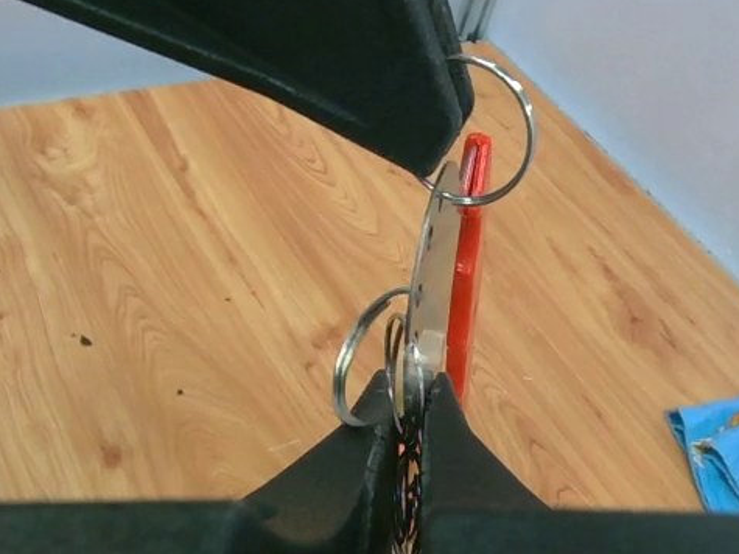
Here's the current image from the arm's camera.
Estimate the camera's range to the point at 353,490.
a: 0.082 m b: 0.042 m
a

whether the point at 674,439 is farther from the viewer than the point at 545,215
a: Yes b: No
b

Estimate the camera's range to the point at 39,363.
a: 0.309 m b: 0.209 m c: 0.457 m
c

